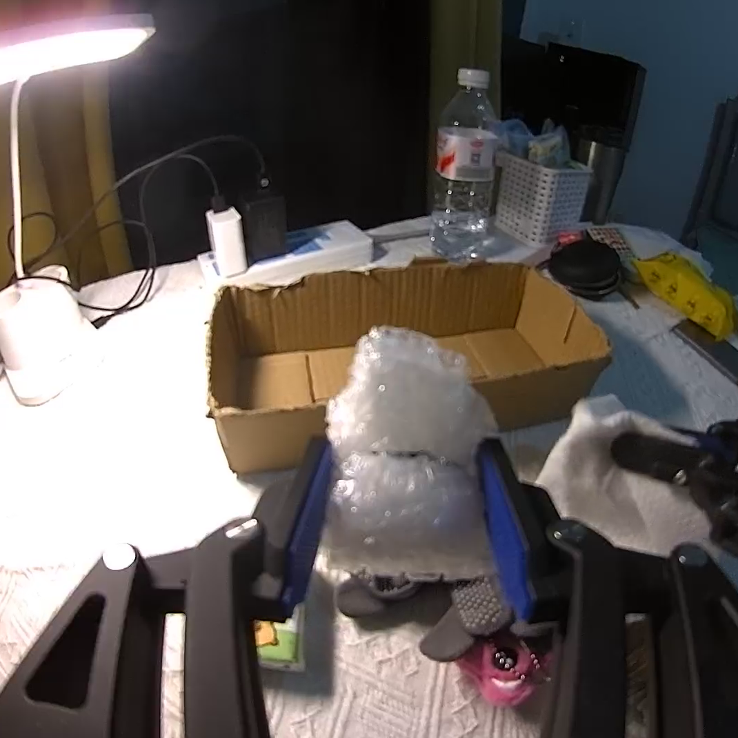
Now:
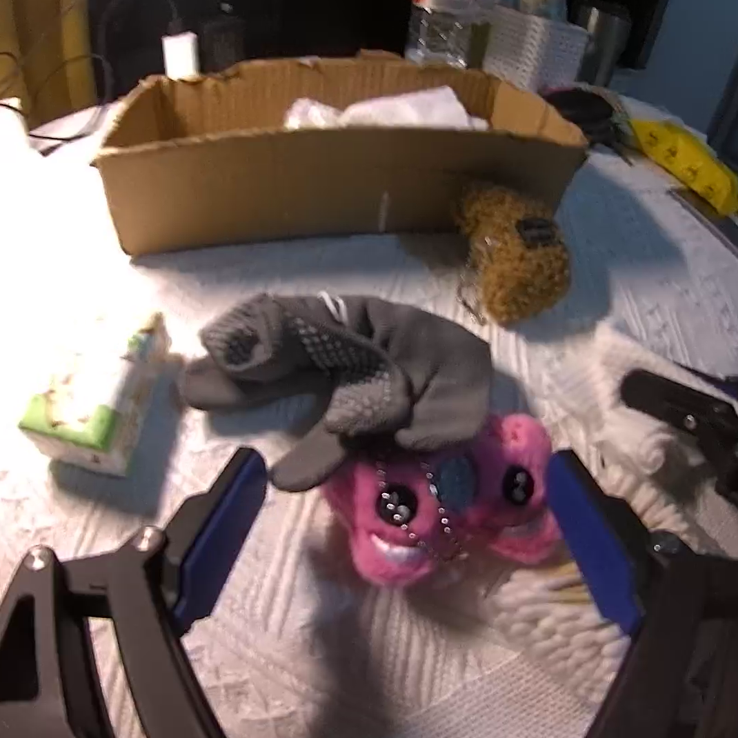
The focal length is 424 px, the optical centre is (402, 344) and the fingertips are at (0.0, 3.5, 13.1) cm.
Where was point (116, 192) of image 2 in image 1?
[232, 437]
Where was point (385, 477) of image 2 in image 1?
[495, 645]
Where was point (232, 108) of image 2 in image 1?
[298, 315]
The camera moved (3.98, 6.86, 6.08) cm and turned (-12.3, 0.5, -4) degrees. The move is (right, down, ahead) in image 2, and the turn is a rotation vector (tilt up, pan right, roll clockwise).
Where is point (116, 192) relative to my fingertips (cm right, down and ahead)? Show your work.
Same point in image 1: (232, 437)
Lens distortion: too large to triangulate
Estimated depth ≈ 15.6 cm
Right of the camera ≈ -13.4 cm
Down from the camera ≈ -7.1 cm
Offset = (right, down, depth) - fingertips = (-13.4, -7.1, 15.6) - (0.0, 3.5, 13.1) = (-13.4, -10.6, 2.5) cm
Is that point where the fingertips would close? no
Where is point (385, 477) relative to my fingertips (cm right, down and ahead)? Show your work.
Same point in image 1: (495, 645)
Lens distortion: too large to triangulate
Estimated depth ≈ 11.3 cm
Right of the camera ≈ -0.5 cm
Down from the camera ≈ 3.7 cm
Offset = (right, down, depth) - fingertips = (-0.5, 3.7, 11.3) - (0.0, 3.5, 13.1) = (-0.5, 0.2, -1.8) cm
Is that point where the fingertips would close? yes
